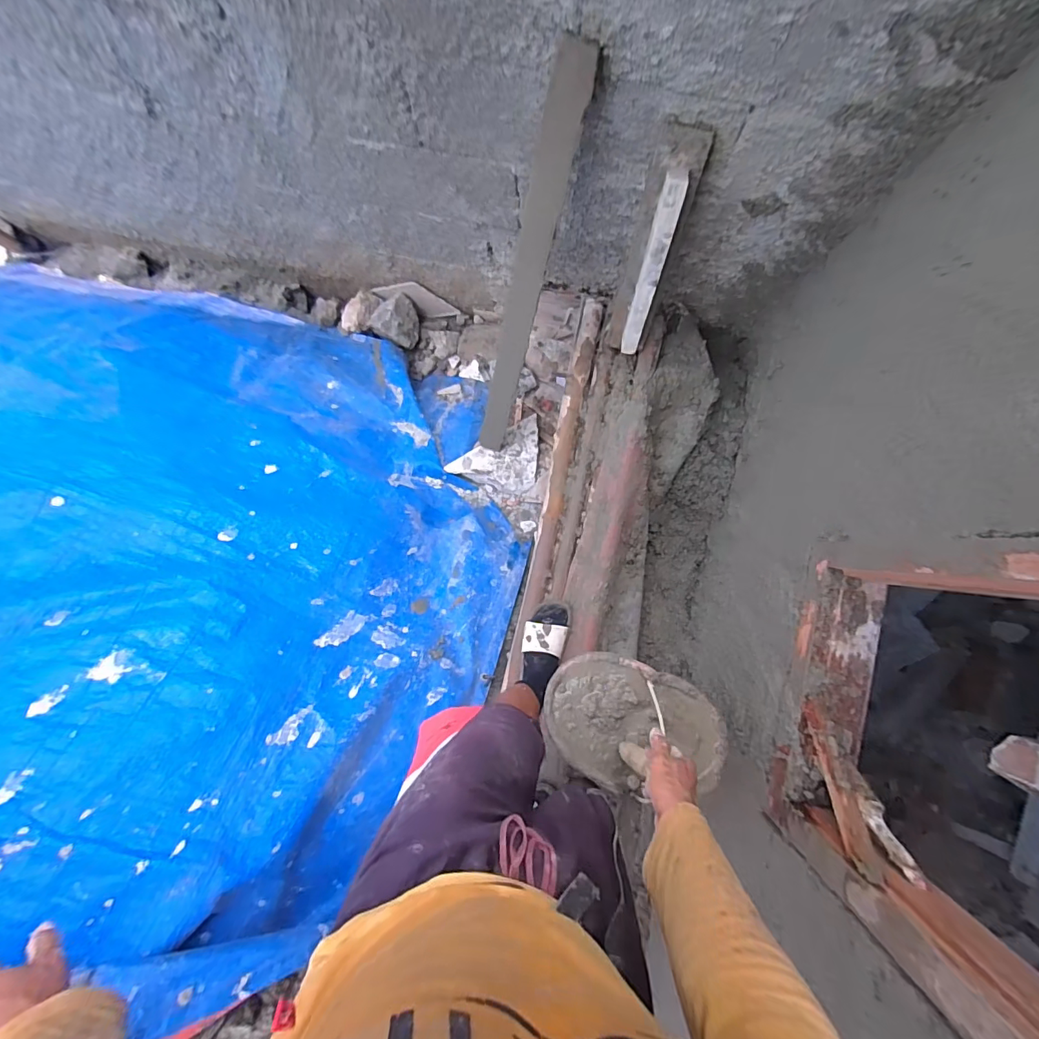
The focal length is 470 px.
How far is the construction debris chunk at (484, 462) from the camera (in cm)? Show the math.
Edge pixels: (443, 469), (536, 420)
Physical size: about 33.3 cm
Size in the image = sqrt((536 - 443)^2 + (469 - 420)^2) = 105 px
Depth = focal length * physical size / size in the image = 470 * 33.3 / 105 = 149.1 cm
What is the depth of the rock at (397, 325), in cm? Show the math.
Edge pixels: (370, 316), (419, 341)
Physical size: about 18.7 cm
Size in the image = sqrt((419 - 370)^2 + (341 - 316)^2) = 55 px
Depth = focal length * physical size / size in the image = 470 * 18.7 / 55 = 159.8 cm
